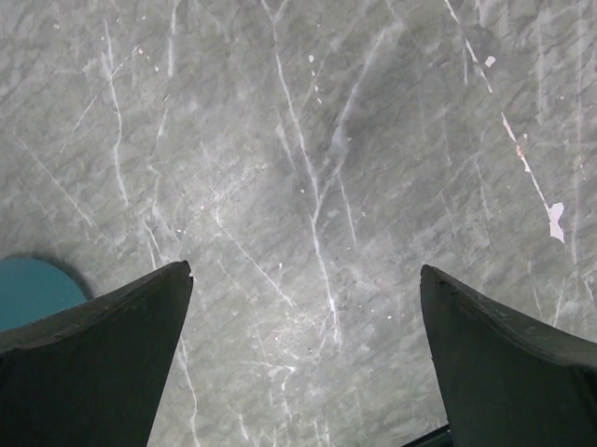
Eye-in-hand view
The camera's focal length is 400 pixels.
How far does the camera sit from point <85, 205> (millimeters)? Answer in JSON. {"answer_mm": 320}
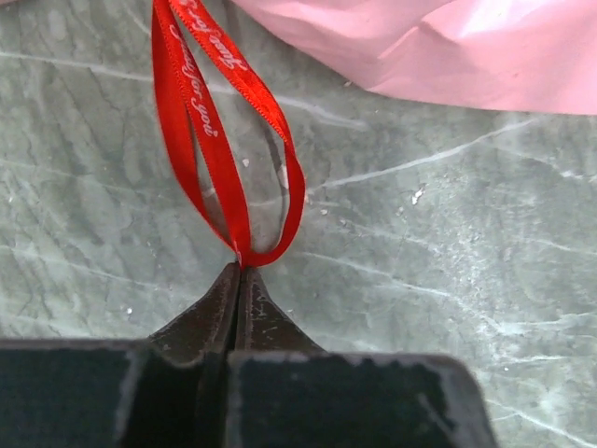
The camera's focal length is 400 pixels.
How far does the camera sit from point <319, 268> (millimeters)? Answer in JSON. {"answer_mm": 152}
